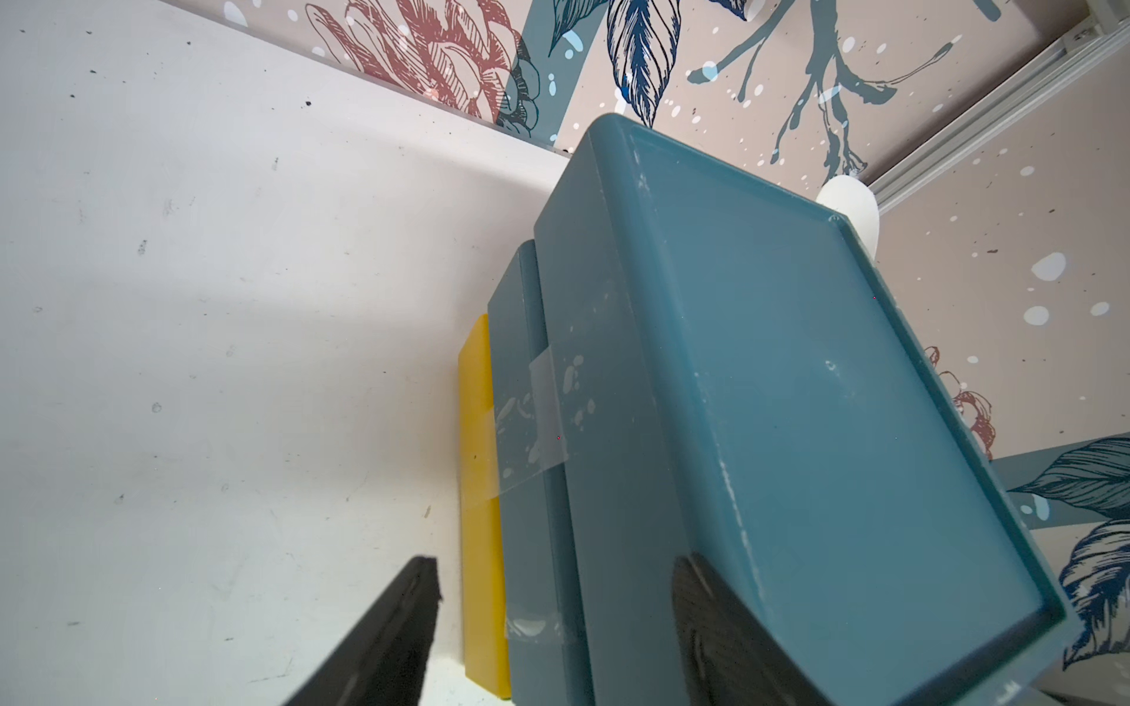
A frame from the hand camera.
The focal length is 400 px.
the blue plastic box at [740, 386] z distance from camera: 12.8 centimetres
